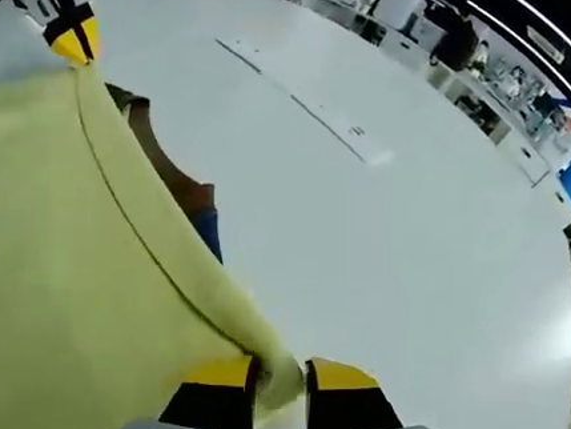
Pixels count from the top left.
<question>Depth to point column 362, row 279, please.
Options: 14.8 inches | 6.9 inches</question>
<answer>6.9 inches</answer>
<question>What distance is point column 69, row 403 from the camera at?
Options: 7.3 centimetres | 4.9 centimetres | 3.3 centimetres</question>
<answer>7.3 centimetres</answer>
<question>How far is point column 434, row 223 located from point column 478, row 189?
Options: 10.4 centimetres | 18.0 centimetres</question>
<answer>18.0 centimetres</answer>
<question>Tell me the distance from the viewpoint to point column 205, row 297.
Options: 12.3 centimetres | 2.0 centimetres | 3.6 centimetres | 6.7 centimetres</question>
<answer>12.3 centimetres</answer>
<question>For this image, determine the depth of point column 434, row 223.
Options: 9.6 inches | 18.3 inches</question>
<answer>9.6 inches</answer>
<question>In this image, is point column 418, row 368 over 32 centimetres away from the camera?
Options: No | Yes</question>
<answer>No</answer>
